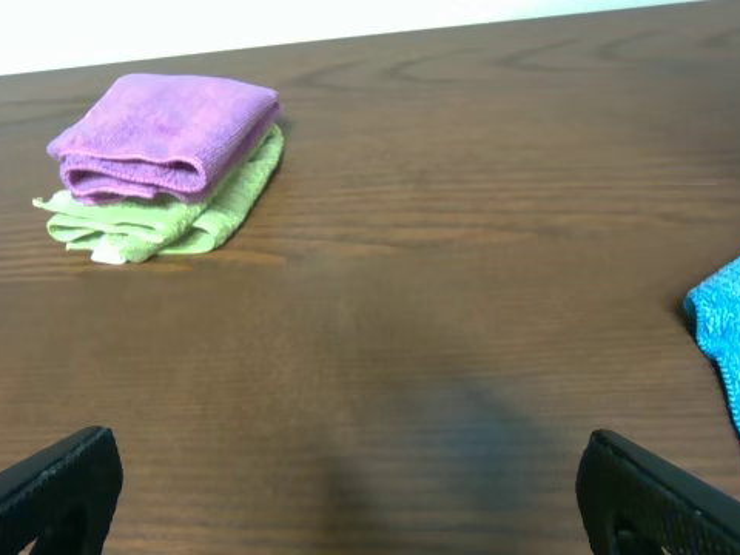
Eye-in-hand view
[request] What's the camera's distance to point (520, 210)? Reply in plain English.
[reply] The z-distance from the camera to point (520, 210) is 13.3 inches.
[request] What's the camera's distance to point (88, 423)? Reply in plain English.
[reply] The z-distance from the camera to point (88, 423) is 9.5 inches.
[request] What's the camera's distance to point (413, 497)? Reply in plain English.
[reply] The z-distance from the camera to point (413, 497) is 8.4 inches.
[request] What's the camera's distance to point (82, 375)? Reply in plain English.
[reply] The z-distance from the camera to point (82, 375) is 10.3 inches.
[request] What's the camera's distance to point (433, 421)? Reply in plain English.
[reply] The z-distance from the camera to point (433, 421) is 9.3 inches.
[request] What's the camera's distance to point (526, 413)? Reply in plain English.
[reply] The z-distance from the camera to point (526, 413) is 9.3 inches.
